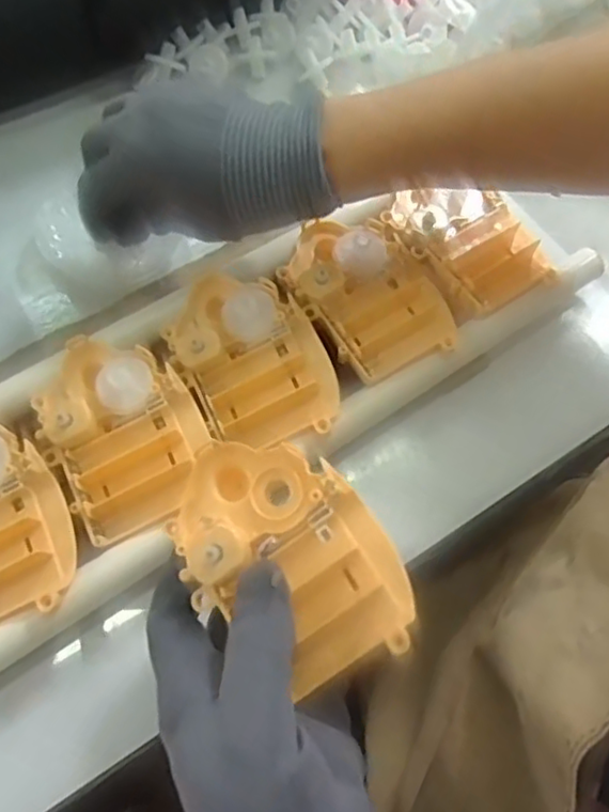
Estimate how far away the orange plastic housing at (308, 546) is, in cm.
26.5
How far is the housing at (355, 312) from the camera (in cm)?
37.1
